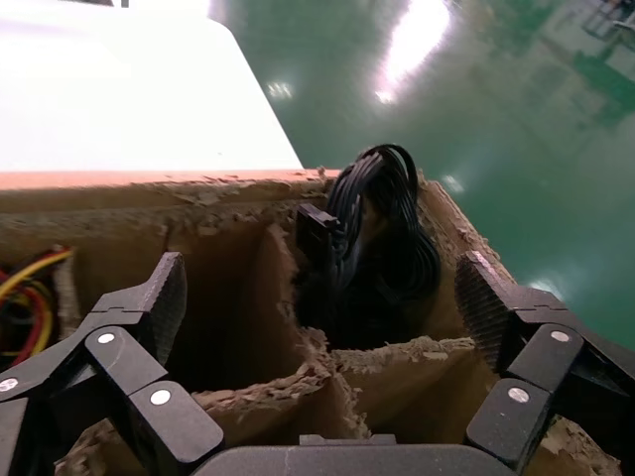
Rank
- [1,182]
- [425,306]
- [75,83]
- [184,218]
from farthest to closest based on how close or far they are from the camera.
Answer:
1. [75,83]
2. [425,306]
3. [184,218]
4. [1,182]

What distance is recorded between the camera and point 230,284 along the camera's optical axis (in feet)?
0.77

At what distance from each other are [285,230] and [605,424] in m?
0.15

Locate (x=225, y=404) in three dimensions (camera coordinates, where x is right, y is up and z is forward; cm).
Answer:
(-3.3, -5.9, 15.1)

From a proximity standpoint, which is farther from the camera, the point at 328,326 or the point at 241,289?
the point at 241,289

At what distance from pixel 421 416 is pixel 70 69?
2.114 feet

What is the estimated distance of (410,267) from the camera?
0.23 meters

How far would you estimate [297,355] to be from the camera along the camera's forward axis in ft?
0.60

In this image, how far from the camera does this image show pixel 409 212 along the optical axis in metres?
0.22

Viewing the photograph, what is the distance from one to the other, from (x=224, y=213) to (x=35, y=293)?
8.3 centimetres

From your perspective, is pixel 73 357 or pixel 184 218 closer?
pixel 73 357

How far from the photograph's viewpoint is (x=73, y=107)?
55.5cm

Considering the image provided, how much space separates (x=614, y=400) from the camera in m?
0.10

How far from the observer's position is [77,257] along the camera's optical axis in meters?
0.17

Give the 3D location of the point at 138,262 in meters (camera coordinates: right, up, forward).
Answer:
(-0.082, -0.011, 0.194)

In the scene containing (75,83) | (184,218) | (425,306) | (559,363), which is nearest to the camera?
(559,363)

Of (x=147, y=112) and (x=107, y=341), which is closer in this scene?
(x=107, y=341)

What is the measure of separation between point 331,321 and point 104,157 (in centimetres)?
44.6

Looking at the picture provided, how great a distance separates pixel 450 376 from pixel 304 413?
80 mm

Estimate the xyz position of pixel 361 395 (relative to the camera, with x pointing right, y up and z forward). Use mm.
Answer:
(19, -71, 195)

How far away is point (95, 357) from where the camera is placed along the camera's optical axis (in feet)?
0.30

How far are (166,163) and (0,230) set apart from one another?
0.41 meters

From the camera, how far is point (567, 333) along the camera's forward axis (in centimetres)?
10.4
